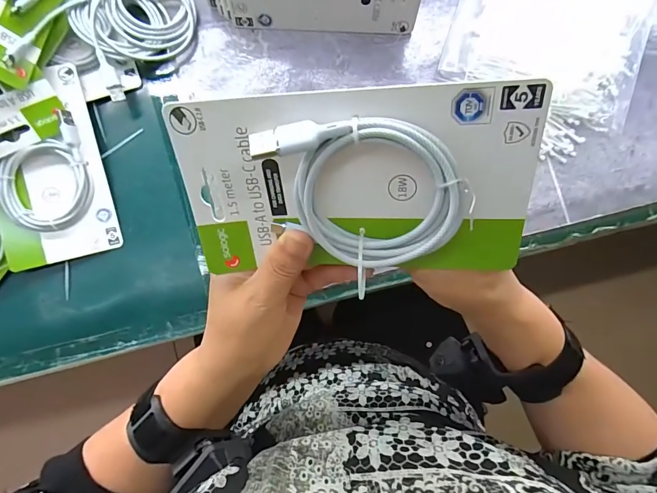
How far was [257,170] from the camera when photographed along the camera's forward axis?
206 millimetres

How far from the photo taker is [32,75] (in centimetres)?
34.4

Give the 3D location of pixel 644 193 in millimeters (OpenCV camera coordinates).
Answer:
(317, -53, 381)

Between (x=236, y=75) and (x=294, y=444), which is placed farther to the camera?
(x=236, y=75)

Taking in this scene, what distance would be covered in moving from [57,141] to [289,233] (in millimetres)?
286

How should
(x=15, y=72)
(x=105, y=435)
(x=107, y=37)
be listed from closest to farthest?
(x=105, y=435)
(x=15, y=72)
(x=107, y=37)

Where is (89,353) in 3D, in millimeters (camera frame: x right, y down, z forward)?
(-222, 100, 361)

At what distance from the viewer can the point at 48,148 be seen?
1.182ft

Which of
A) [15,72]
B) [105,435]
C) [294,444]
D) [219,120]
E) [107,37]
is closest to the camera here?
[219,120]

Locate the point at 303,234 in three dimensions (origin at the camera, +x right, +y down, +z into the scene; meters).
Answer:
(-0.014, -0.007, 0.213)

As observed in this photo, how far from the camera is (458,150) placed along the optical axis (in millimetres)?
181

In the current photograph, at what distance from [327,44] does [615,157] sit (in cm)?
31.6

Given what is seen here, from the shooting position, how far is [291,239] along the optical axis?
214 mm

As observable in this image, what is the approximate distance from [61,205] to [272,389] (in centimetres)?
27.7

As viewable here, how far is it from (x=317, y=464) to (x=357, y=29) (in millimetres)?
388

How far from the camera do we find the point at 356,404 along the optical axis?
0.322 meters

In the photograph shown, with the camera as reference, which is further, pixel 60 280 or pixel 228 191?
pixel 60 280

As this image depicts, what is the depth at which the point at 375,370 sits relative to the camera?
41.7 centimetres

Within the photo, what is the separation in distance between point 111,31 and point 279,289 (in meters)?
0.335

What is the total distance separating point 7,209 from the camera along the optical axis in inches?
13.78

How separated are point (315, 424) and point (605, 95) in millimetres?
416

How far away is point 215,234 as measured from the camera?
22.7cm

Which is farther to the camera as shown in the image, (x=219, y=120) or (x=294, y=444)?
(x=294, y=444)
